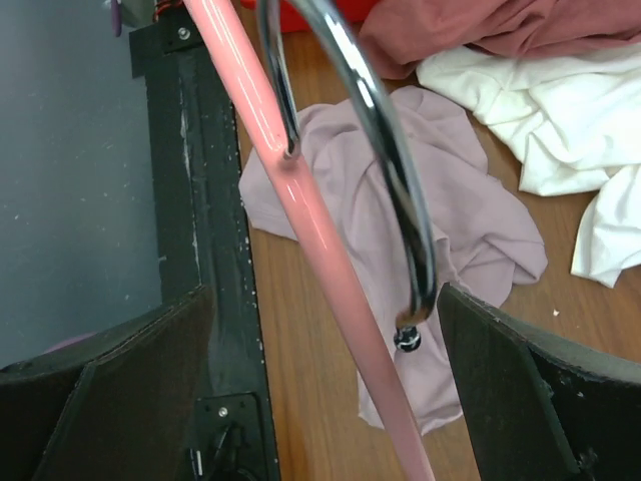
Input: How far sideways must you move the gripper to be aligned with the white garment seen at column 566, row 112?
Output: right by 20.4 centimeters
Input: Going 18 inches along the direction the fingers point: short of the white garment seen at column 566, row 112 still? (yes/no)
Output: no
